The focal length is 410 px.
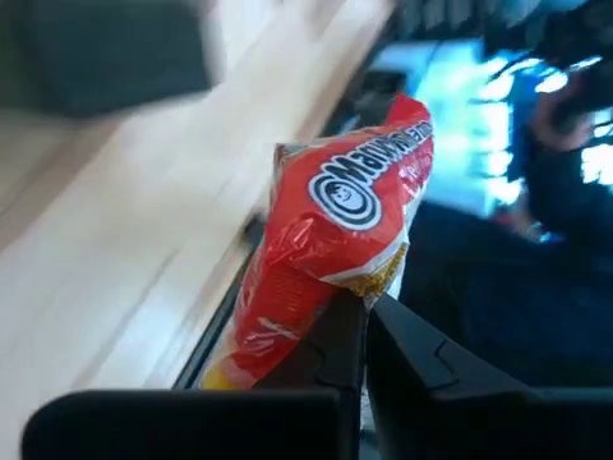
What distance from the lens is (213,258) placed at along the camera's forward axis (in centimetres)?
26.7

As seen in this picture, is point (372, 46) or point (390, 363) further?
point (372, 46)

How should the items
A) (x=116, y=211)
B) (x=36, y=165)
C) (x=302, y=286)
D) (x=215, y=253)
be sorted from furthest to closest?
(x=215, y=253) → (x=116, y=211) → (x=36, y=165) → (x=302, y=286)

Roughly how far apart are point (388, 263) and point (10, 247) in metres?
0.157

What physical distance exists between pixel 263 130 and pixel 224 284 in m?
0.108

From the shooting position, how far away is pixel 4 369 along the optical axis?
0.177 meters

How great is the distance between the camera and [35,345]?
0.610 ft

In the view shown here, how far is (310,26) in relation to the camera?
31.3 centimetres

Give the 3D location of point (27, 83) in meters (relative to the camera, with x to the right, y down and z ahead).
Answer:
(-0.067, -0.035, 0.103)

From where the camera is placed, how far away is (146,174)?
21.7 cm

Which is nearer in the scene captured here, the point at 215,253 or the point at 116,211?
the point at 116,211

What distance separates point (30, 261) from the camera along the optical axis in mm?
178

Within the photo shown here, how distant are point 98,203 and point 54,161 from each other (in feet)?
0.089

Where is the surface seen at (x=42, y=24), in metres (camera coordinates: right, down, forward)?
(-0.060, -0.047, 0.096)

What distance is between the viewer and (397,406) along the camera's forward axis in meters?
0.071

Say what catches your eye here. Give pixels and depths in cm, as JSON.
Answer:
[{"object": "red-and-white food packet", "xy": [337, 217], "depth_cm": 9.6}]

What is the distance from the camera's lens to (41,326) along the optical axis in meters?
0.187

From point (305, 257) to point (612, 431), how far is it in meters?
0.067
